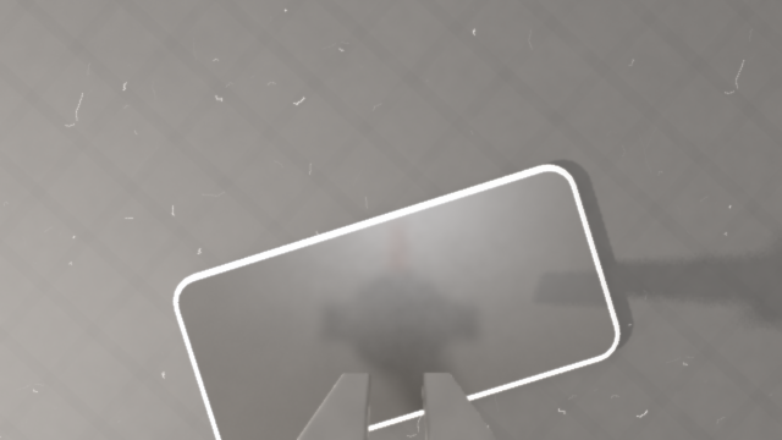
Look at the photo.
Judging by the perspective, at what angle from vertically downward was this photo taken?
approximately 2°
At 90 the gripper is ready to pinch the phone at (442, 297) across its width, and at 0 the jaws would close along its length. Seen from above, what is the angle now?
approximately 17°
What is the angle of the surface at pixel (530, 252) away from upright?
approximately 90°
